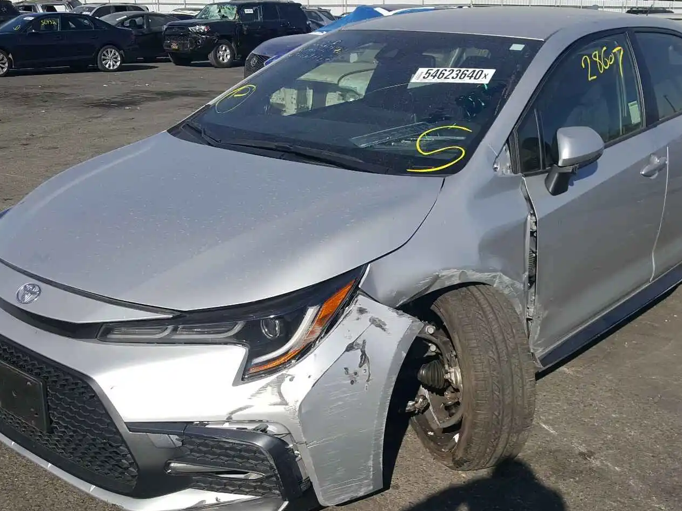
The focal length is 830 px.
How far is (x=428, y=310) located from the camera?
2873 mm

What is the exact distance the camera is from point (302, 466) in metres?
2.46

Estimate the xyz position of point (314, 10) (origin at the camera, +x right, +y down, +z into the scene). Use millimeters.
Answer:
(-882, -8191, 27775)

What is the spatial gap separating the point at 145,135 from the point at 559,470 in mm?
8302

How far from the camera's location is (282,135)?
3506 mm

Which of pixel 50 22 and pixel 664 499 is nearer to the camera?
pixel 664 499

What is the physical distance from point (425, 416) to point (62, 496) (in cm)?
133

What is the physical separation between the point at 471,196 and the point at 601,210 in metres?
0.80

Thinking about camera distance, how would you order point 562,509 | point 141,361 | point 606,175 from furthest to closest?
1. point 606,175
2. point 562,509
3. point 141,361

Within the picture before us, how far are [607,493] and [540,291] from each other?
0.78 m

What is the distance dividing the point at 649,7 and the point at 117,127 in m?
28.2

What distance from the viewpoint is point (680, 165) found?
4.04 metres

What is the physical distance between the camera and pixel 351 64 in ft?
13.1

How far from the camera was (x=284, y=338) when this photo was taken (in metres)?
2.44

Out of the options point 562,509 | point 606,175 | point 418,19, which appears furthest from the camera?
point 418,19

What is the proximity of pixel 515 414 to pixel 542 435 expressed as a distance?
55cm

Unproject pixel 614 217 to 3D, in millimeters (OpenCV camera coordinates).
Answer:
(1184, -163, 3555)

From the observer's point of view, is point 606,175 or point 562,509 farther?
point 606,175

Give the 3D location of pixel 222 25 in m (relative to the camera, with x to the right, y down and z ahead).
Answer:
(-2.98, -5.82, 21.07)

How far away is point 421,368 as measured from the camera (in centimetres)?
286

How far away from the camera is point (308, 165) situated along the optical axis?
320cm

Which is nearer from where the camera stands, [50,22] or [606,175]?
[606,175]

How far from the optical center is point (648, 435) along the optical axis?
3393 millimetres
